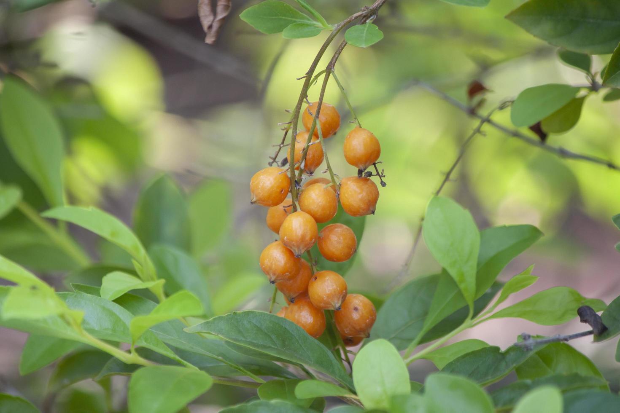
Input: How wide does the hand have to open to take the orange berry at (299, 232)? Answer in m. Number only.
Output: 0.009
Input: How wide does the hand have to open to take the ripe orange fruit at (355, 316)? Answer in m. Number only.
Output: 0.011
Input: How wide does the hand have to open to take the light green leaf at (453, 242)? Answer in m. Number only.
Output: 0.014
